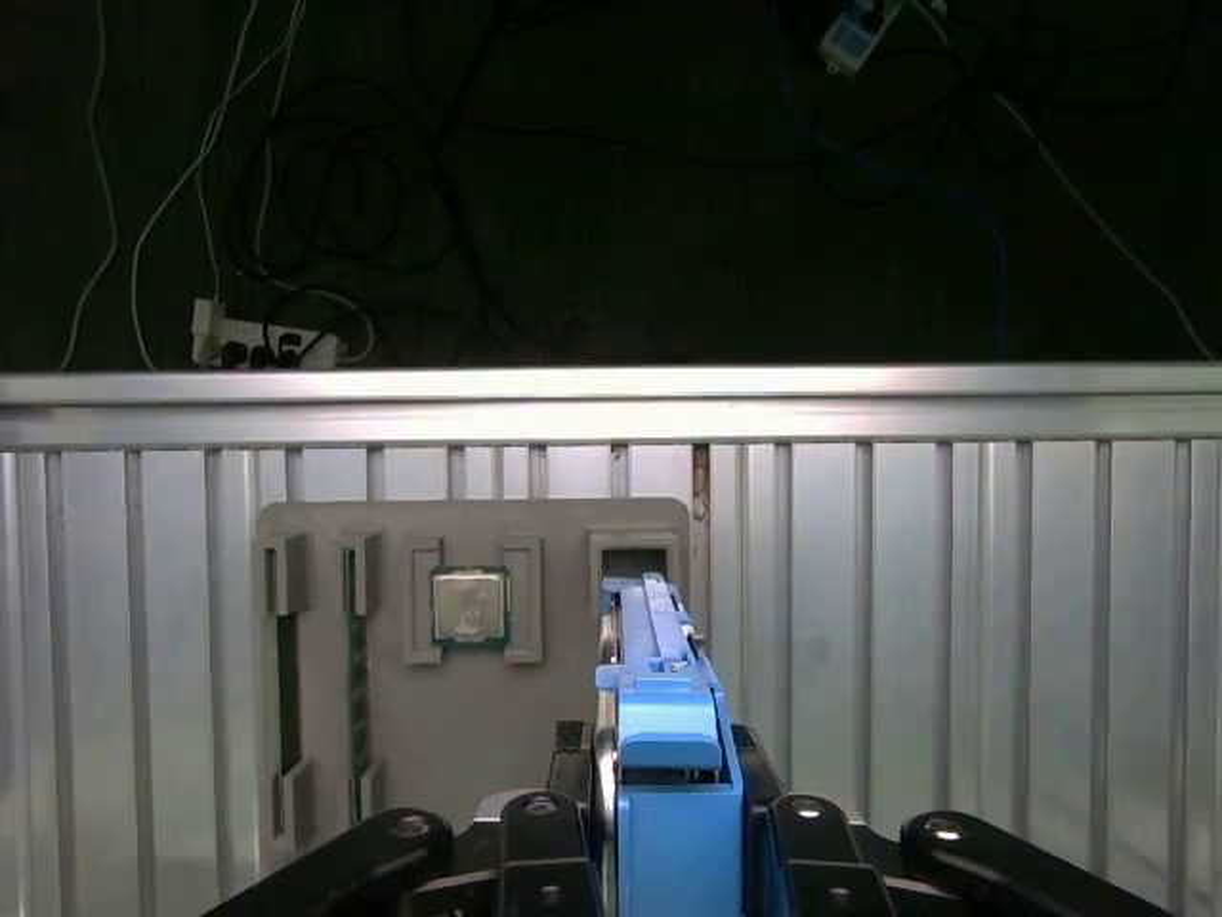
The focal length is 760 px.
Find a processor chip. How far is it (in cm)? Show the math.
Location: (468, 608)
Endpoints: (469, 566), (469, 646)
Size in pixels = 646 - 566 = 80 px
Real size: about 3.8 cm
Distance from the camera = focal length * real size / size in pixels = 760 * 3.8 / 80 = 36.1 cm
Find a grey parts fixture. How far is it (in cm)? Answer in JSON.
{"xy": [382, 717], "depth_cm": 36.4}
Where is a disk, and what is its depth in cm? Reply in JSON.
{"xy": [661, 738], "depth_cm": 12.8}
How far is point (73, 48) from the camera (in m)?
1.20
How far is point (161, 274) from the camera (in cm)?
120.1
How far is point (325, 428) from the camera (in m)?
0.37
